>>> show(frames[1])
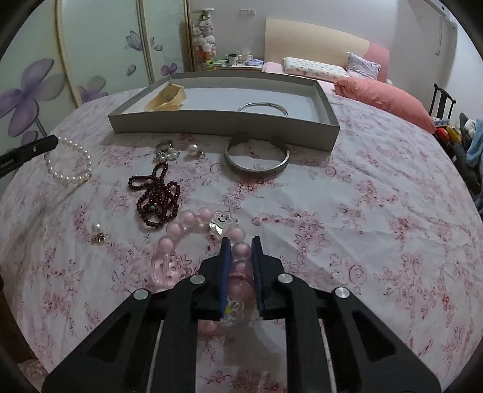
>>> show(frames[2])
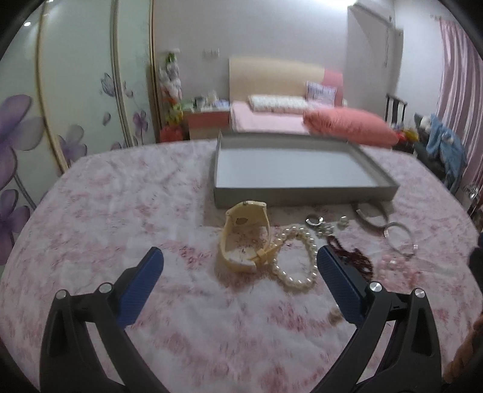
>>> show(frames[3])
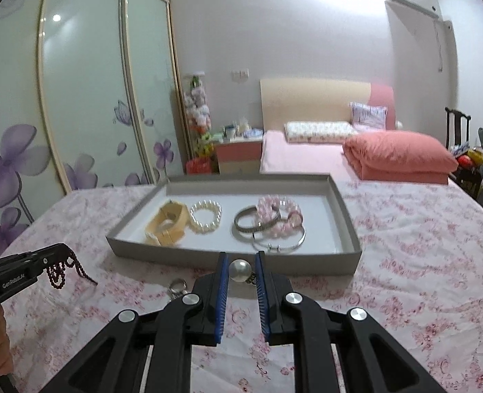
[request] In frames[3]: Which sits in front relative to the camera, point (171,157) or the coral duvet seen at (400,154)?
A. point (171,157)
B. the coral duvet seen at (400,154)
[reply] B.
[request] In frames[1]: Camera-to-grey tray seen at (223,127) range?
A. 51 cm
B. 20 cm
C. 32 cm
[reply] B.
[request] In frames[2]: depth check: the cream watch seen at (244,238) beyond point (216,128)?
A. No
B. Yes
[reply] A.
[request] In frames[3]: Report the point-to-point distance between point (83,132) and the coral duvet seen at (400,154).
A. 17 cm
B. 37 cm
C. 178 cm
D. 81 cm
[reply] C.
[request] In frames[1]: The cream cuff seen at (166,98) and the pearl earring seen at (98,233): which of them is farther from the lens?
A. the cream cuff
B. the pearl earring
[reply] A.
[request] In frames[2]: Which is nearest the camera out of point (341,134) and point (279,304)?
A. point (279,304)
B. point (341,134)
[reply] A.
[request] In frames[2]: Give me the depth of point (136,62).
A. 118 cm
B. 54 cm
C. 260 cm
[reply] A.
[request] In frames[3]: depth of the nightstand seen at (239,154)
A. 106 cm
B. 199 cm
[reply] B.
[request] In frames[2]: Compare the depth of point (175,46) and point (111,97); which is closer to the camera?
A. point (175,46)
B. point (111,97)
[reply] B.
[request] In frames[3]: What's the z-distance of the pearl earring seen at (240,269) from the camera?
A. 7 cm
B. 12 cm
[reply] B.
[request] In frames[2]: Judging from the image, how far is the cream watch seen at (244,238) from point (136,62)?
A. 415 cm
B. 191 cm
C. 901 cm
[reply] B.
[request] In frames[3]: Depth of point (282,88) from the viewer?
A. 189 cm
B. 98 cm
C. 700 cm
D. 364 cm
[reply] A.
